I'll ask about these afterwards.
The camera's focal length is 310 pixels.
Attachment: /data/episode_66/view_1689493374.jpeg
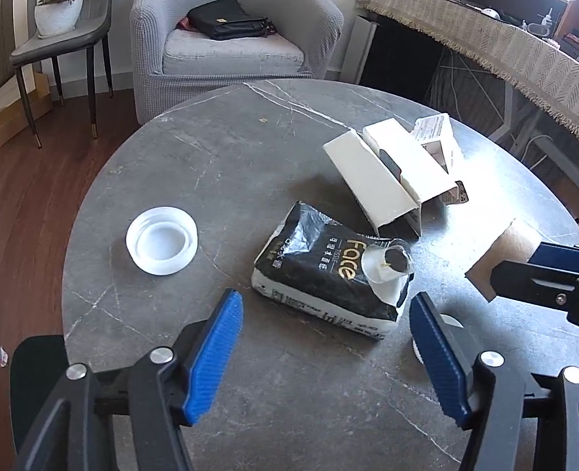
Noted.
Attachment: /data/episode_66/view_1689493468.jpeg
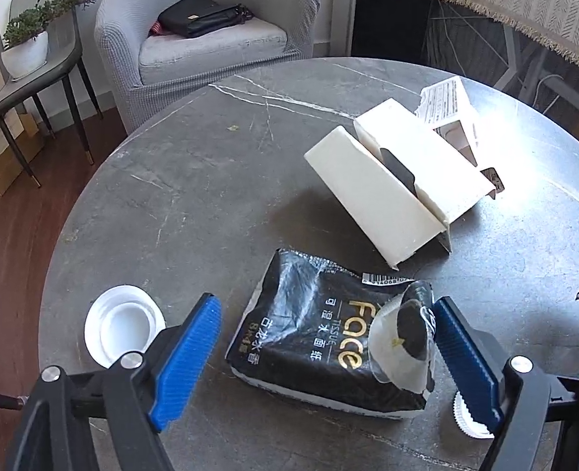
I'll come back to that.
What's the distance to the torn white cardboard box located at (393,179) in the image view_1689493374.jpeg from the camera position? about 7.0 in
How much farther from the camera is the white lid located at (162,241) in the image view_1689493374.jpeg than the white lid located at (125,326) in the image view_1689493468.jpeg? 1.4 in
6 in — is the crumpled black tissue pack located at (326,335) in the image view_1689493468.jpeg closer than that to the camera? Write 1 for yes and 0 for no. 1
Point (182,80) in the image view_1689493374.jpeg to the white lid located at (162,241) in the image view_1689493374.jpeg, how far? about 35.2 in
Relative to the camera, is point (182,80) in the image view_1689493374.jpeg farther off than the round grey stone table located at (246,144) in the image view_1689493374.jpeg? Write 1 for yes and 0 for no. 1
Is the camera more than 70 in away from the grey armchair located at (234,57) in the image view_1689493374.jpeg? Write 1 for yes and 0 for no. 0
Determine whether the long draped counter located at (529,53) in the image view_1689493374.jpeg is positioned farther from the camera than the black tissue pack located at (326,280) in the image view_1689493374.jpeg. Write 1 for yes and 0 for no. 1
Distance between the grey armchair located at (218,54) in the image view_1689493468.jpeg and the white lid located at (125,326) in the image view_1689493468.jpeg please about 35.5 in
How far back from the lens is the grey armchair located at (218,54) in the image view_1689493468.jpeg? about 31.5 in
